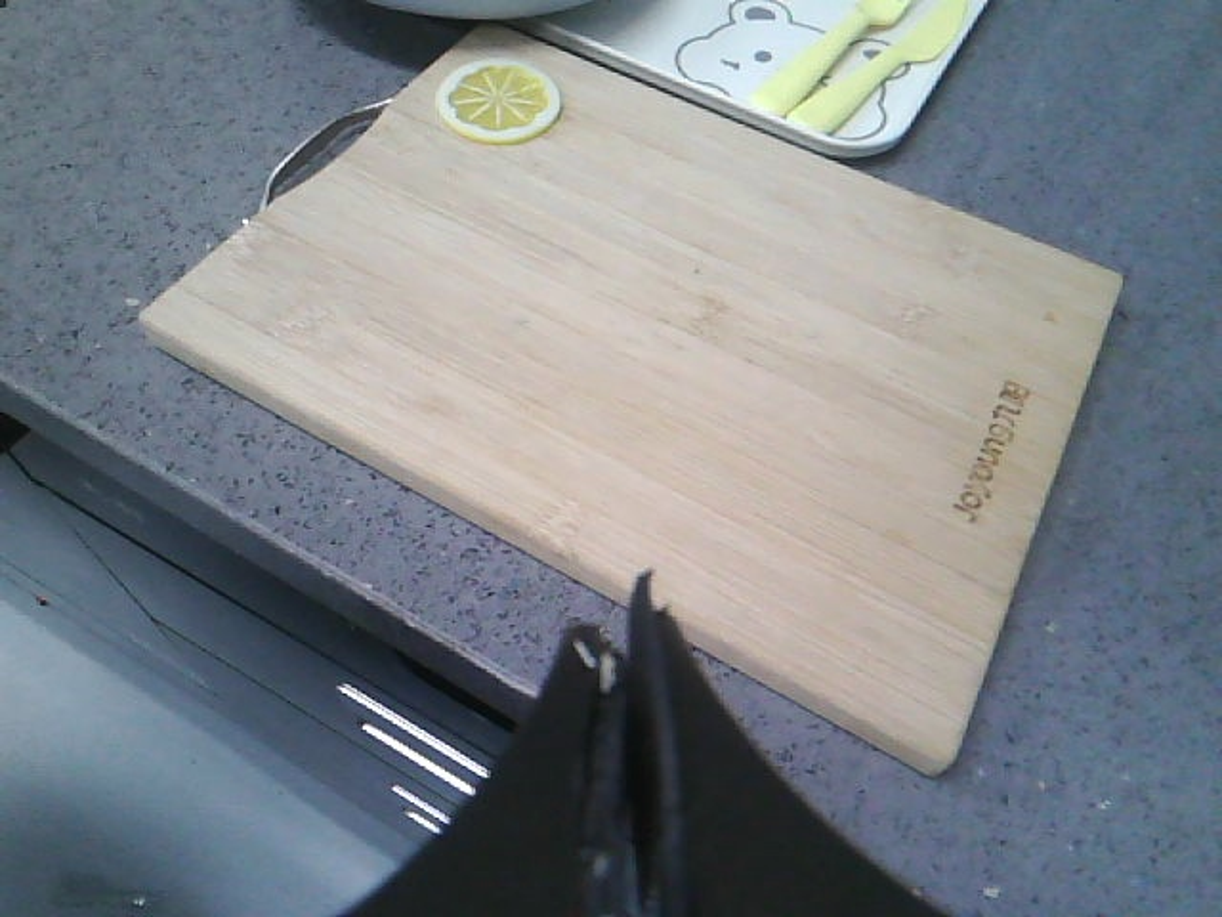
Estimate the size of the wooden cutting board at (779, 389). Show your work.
Actual size ≈ 32.0 cm
Opposite edges: (349, 151), (1032, 530)
Apparent size = √((1032 − 349)² + (530 − 151)²) = 781 px
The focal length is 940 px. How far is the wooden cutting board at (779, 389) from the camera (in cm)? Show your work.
Depth = focal length × actual size ÷ apparent size = 940 × 32.0 ÷ 781 = 38.5 cm
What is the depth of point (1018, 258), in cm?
40.6
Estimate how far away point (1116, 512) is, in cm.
35.8
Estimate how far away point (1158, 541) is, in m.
0.352
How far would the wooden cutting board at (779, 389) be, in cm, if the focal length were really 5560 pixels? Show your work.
Depth = focal length × actual size ÷ apparent size = 5560 × 32.0 ÷ 781 = 227.8 cm
